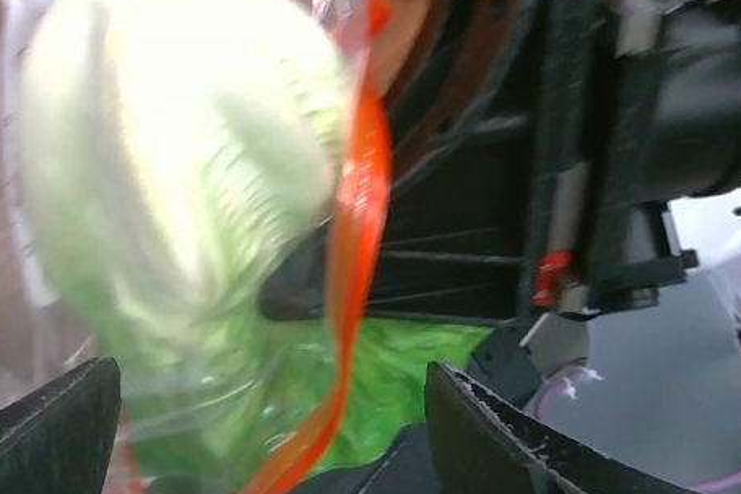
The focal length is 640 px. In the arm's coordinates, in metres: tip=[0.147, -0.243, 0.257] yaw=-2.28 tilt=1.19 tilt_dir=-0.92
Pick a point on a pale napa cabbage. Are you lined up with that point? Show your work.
Pale napa cabbage: at (186, 114)
Going straight down, the gripper lands at: (215, 389)
Gap right in the image: about -0.027 m
Gap up in the image: about 0.057 m
Image right, in the arm's axes = (cos(yaw), sin(yaw)) = (cos(-2.28), sin(-2.28)) = (-0.651, -0.759)
Image up, in the arm's axes = (-sin(yaw), cos(yaw)) = (0.759, -0.651)
Move = gap right * image right + gap up * image up = -0.027 * (-0.651, -0.759) + 0.057 * (0.759, -0.651) = (0.061, -0.017) m
New position = tip + move = (0.147, -0.243) + (0.061, -0.017) = (0.208, -0.260) m
Distance to move = sqrt(0.061^2 + (-0.017)^2) = 0.063 m
Lined up (within 0.02 m)? 0.063 >= 0.02, so no
